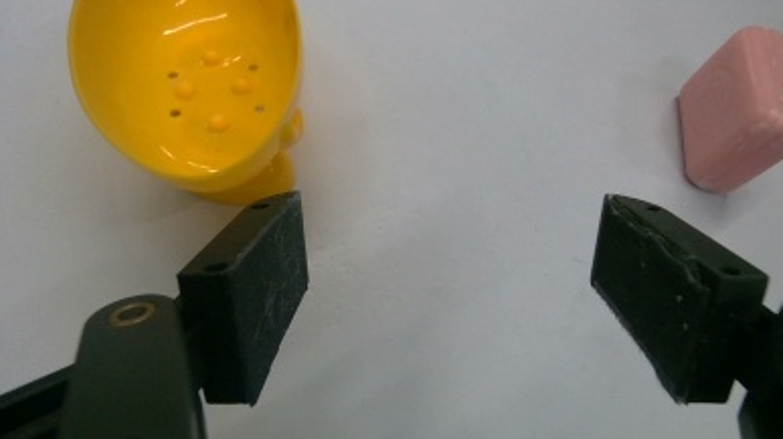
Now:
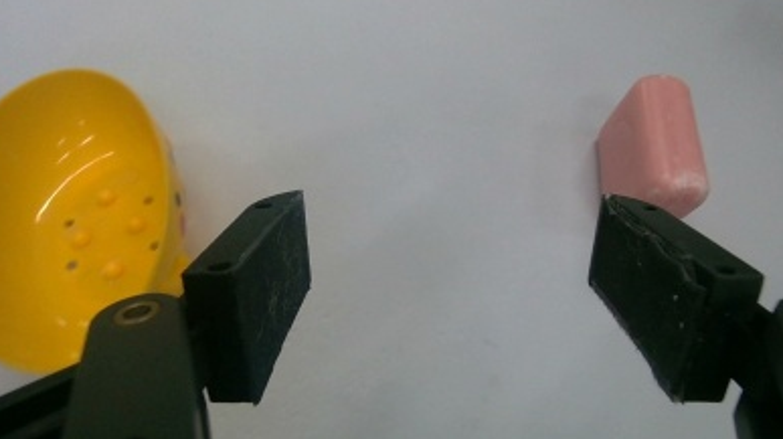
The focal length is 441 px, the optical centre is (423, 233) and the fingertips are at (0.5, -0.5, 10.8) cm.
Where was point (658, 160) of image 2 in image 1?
[765, 98]
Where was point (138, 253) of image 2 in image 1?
[243, 113]
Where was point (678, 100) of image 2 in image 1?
[780, 49]
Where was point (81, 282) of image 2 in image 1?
[186, 129]
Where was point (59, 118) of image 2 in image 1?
out of view
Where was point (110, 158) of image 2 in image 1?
[221, 21]
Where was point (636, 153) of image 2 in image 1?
[736, 95]
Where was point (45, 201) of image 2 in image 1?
[152, 48]
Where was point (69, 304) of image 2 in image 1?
[174, 146]
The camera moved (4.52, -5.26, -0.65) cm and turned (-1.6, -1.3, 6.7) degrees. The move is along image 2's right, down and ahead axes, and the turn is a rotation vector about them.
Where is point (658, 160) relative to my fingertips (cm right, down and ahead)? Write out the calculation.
Same point in image 1: (765, 98)
Lens distortion: small
Without the rotation = (765, 98) rotated by (1.6, 1.3, -6.7) degrees = (765, 41)
Disparity in y = 41 - 160 = -119 px
Pixels from centre = 41 - 233 = -192 px
Depth = (focal length · move down - pixels from centre · move ahead) / disparity = (441 · (-5.26) - (-192) · (-0.65)) / (-119) = (-2319.66 - 124.8) / (-119) = -2444.46 / (-119) = 20.5 cm
Right of the camera = (x - centre x) · depth / focal length = (658 - 423) · 20.5 / 441 = 10.9 cm
Down from the camera = (y - centre y) · depth / focal length = (160 - 233) · 20.5 / 441 = -3.4 cm
From the fingertips = (right, down, depth) - fingertips = (10.9, -3.4, 20.5) - (0.5, -0.5, 10.8) = (10.4, -2.9, 9.7) cm
Between the fingers? no
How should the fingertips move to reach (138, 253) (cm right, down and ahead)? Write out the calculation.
Same point in image 1: (243, 113)
Lens distortion: small
Without the rotation = (243, 113) rotated by (1.6, 1.3, -6.7) degrees = (240, 122)
Disparity in y = 122 - 253 = -131 px
Pixels from centre = 122 - 233 = -111 px
Depth = (focal length · move down - pixels from centre · move ahead) / disparity = (441 · (-5.26) - (-111) · (-0.65)) / (-131) = (-2319.66 - 72.15) / (-131) = -2391.81 / (-131) = 18.3 cm
Right of the camera ≈ -12.0 cm
Down from the camera ≈ 0.9 cm
From the fingertips = (right, down, depth) - fingertips = (-12.0, 0.9, 18.3) - (0.5, -0.5, 10.8) = (-12.5, 1.4, 7.5) cm
Between the fingers? no
